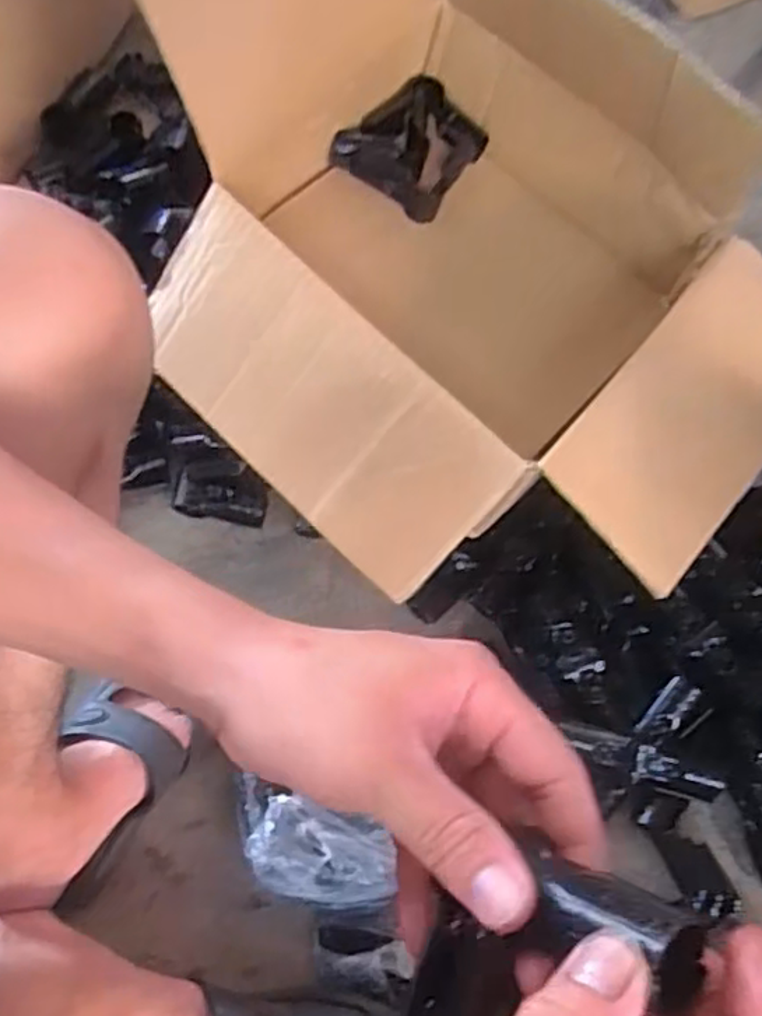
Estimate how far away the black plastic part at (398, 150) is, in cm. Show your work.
Edges: (441, 81), (362, 185)
Physical span ≈ 11.3 cm
Apparent span = √((441 − 362)² + (185 − 81)²) = 131 px
Focal length ≈ 840 px
Depth = focal length × physical span / apparent span = 840 × 11.3 / 131 = 72.5 cm
